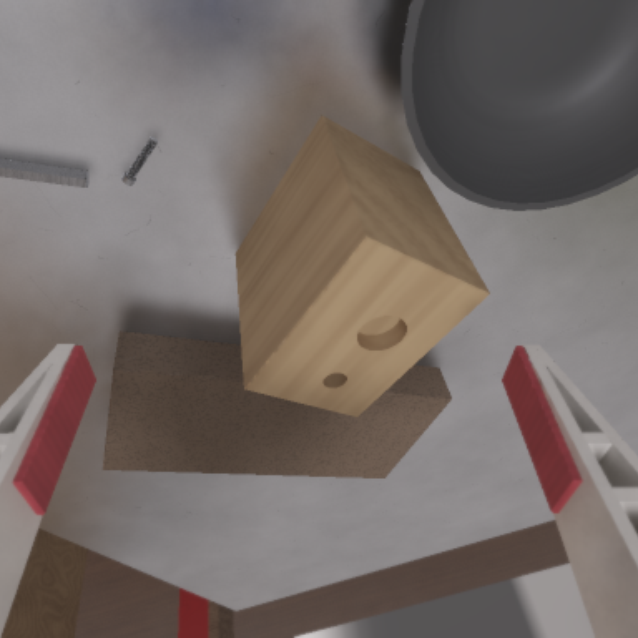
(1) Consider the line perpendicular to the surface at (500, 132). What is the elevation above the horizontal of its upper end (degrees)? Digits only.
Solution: 48
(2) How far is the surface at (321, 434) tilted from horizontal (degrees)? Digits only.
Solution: 0
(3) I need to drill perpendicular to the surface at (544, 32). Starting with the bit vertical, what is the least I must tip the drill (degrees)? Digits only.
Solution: 0
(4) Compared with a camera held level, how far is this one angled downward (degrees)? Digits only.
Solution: 44
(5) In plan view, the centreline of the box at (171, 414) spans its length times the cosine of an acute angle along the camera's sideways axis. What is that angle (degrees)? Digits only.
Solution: 20
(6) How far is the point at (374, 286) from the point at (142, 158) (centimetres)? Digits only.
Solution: 9
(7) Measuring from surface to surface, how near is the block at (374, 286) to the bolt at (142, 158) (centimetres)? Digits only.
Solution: 4
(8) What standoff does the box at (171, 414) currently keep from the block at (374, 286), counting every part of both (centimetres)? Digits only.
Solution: 4
